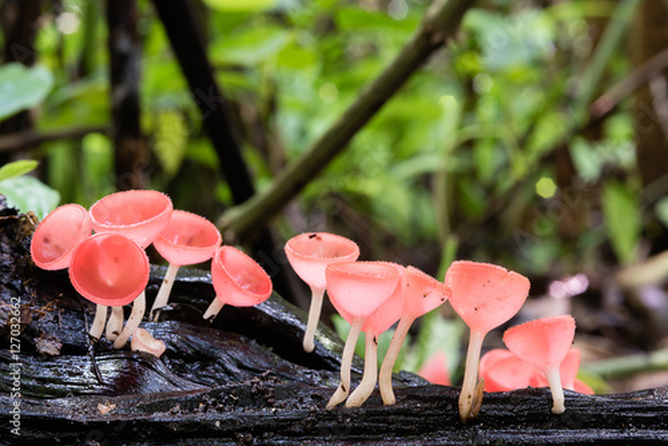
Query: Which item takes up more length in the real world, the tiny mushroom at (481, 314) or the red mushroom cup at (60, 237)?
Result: The tiny mushroom.
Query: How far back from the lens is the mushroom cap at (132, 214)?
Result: About 29.1 centimeters.
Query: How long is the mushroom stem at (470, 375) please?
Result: About 2.7 centimeters.
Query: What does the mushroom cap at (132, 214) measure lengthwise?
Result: About 2.5 centimeters.
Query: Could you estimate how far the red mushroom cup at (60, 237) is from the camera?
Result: About 28.8 centimeters.
